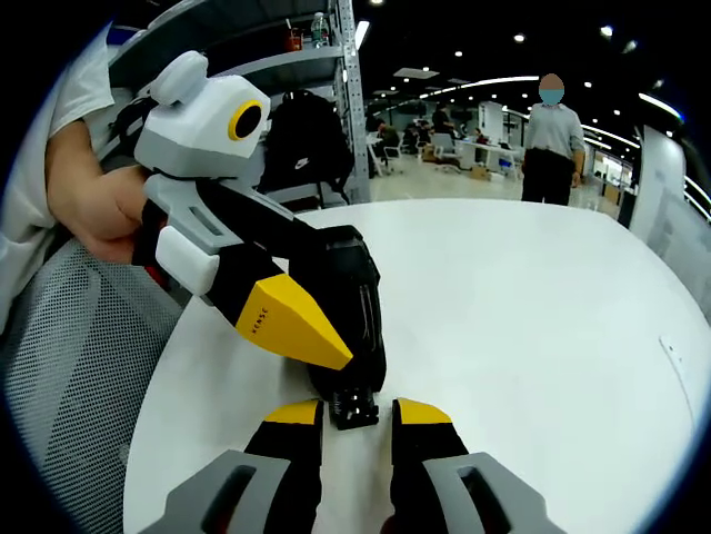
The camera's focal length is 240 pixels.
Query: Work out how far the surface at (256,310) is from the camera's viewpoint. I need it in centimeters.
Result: around 9 cm
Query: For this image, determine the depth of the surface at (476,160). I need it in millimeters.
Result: around 3773 mm
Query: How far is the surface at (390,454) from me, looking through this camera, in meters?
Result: around 0.11 m
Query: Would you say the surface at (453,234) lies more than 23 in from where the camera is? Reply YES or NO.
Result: NO
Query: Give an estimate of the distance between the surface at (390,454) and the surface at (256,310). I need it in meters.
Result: around 0.11 m
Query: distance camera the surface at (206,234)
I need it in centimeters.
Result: around 8 cm
